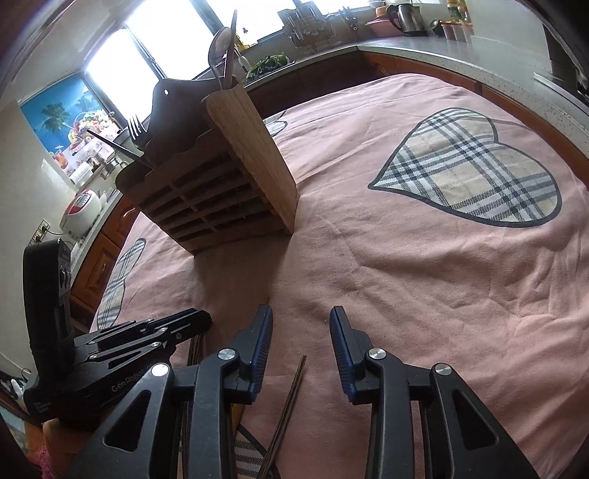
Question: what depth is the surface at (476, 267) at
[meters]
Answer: Around 0.11 m.

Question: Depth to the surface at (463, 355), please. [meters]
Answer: Around 0.09 m.

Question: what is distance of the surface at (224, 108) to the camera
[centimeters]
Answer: Around 13 cm.

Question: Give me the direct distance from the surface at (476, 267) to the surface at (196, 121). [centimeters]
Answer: Around 25 cm.

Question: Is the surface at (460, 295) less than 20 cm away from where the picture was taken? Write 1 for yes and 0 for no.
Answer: 1

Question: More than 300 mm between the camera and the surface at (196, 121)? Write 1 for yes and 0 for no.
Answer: 0

